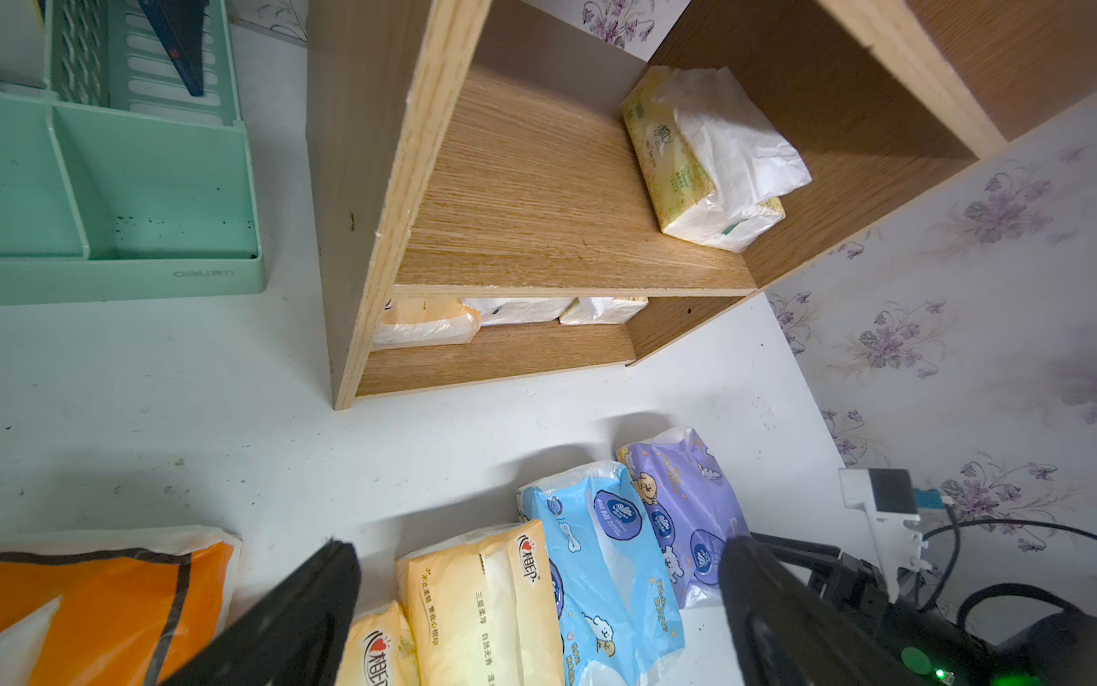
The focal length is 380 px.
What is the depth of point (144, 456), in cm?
23.1
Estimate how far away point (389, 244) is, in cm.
13.7
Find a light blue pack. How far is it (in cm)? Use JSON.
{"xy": [619, 615], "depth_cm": 28.0}
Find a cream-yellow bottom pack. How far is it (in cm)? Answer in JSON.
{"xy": [477, 598], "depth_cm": 24.1}
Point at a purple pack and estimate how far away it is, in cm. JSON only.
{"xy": [680, 482], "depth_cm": 36.6}
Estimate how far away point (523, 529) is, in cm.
27.8
